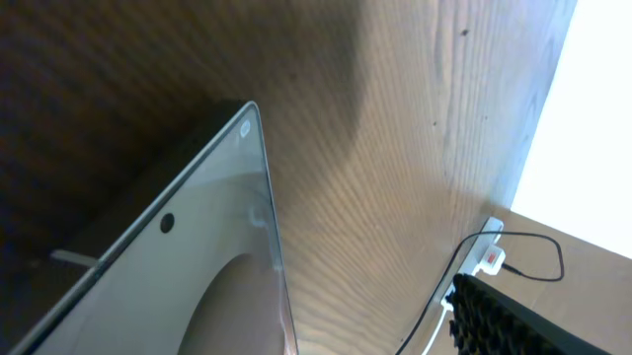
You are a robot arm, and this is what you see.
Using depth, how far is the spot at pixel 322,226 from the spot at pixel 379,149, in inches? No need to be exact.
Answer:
2 inches
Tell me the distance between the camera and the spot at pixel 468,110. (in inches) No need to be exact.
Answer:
10 inches
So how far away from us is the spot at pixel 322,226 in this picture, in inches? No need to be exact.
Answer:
6 inches
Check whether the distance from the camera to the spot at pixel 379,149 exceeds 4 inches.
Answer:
yes
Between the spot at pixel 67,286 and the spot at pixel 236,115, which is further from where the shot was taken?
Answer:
the spot at pixel 236,115
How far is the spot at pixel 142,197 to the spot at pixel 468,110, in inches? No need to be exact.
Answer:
10 inches
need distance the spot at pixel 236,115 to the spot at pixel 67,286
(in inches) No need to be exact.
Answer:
2 inches
